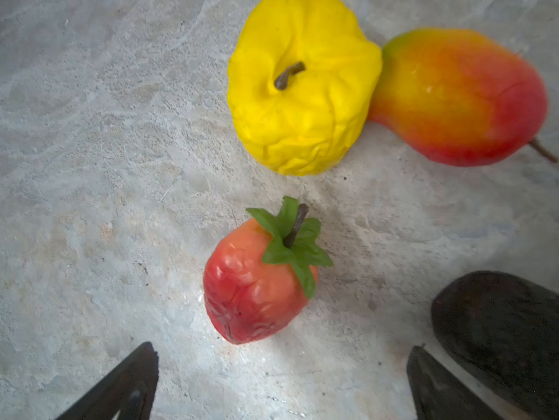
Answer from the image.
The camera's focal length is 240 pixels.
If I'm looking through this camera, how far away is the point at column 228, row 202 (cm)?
Approx. 16.0 cm.
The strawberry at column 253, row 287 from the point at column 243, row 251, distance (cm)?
Approx. 1.6 cm.
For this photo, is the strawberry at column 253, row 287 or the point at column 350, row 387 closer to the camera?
The strawberry at column 253, row 287.
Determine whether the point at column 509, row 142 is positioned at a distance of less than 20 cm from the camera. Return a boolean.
True
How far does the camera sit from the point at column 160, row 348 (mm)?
Approx. 161 mm.
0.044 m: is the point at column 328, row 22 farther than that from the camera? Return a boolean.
True
